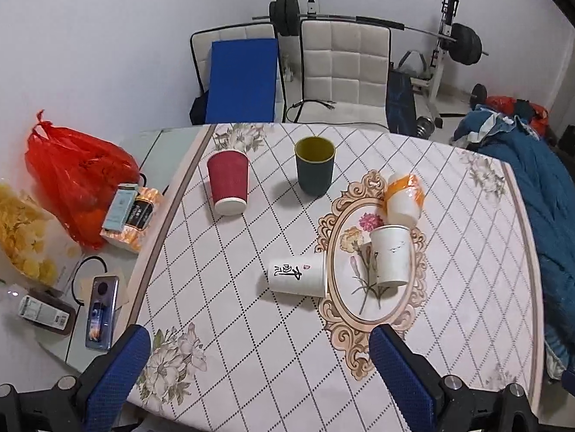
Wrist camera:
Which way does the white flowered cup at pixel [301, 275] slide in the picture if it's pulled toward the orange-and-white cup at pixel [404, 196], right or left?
Right.
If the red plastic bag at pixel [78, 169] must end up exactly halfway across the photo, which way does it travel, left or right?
Right.
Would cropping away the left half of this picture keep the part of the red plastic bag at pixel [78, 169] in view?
No.
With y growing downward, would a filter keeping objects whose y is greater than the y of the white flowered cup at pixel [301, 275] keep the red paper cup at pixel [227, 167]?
No.
